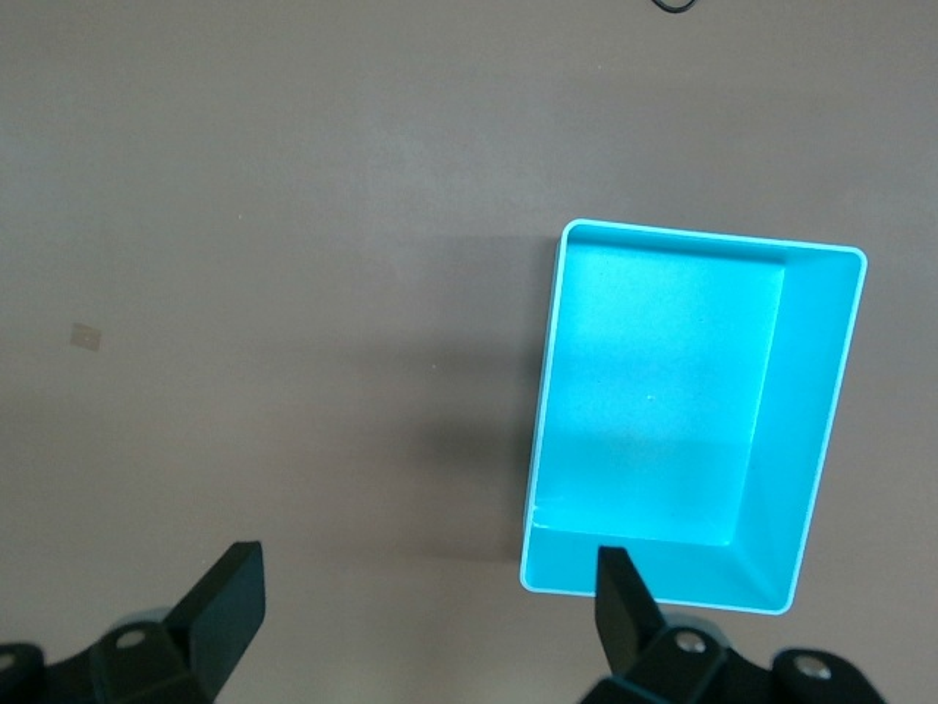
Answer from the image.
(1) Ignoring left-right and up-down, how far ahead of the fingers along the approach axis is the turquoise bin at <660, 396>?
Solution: The gripper's remaining advance to be level with the turquoise bin at <660, 396> is 39.4 centimetres.
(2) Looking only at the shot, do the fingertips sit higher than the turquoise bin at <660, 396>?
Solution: No.
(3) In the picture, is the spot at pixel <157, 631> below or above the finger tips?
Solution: In the picture, the spot at pixel <157, 631> is below the finger tips.
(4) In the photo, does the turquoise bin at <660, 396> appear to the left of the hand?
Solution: No.
